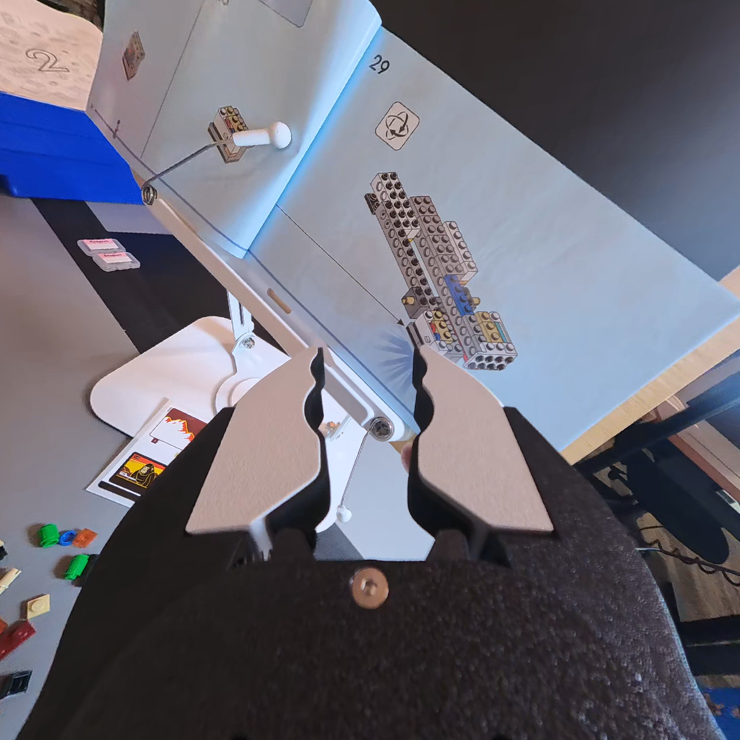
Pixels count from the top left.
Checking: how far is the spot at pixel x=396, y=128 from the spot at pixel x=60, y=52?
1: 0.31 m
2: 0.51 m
2

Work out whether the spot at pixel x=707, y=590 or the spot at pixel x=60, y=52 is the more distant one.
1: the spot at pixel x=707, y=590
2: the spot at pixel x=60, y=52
1

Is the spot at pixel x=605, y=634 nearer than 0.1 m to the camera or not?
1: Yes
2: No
1

